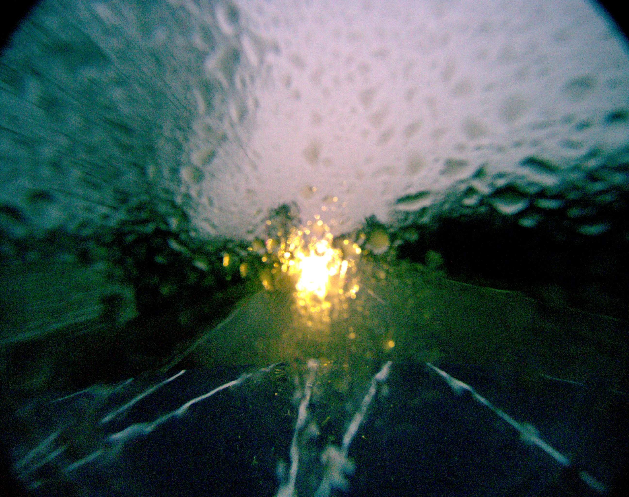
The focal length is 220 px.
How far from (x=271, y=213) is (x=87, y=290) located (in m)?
23.5

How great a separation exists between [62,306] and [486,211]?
28034mm

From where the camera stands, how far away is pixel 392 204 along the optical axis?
41353 millimetres

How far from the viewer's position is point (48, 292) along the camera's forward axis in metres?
20.5

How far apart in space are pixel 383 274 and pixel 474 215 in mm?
7418

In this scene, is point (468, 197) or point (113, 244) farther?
point (468, 197)

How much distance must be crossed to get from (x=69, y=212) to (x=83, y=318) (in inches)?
426

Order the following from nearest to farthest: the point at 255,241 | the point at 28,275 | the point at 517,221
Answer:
the point at 517,221 < the point at 255,241 < the point at 28,275

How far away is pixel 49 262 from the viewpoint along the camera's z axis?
6214 centimetres

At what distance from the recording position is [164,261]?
24.0ft

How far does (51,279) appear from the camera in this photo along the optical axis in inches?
1190

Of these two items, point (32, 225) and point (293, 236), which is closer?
point (32, 225)

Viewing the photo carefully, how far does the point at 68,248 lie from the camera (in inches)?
2828

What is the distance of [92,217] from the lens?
662 cm

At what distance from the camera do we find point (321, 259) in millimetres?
22906

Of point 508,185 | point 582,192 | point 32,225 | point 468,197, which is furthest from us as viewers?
point 468,197

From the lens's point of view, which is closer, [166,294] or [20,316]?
[166,294]

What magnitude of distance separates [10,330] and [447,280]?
2084 centimetres

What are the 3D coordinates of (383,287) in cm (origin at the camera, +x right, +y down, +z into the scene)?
(279, 151, 904)

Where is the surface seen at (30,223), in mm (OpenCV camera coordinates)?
(-6164, -595, 4779)

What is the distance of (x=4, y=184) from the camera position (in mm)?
4644

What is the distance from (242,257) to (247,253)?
1.61 ft

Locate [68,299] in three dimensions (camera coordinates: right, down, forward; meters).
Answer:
(-19.00, 3.73, 16.94)
